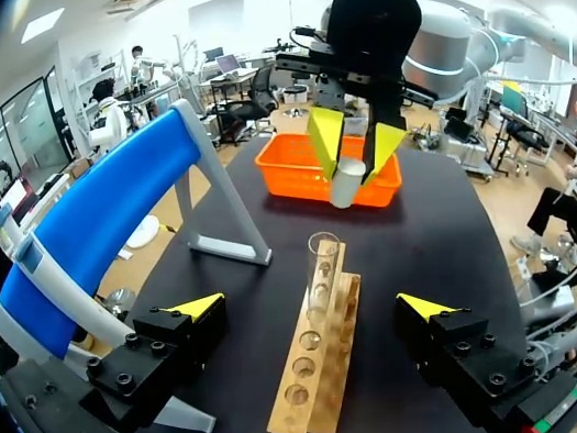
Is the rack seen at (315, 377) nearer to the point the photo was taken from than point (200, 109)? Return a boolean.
true
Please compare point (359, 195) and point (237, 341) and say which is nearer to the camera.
Of point (237, 341) and point (359, 195), the one nearer the lens is point (237, 341).
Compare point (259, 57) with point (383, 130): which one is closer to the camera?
Of point (259, 57) and point (383, 130), nearest the camera position is point (383, 130).
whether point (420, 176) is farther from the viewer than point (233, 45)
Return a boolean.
false
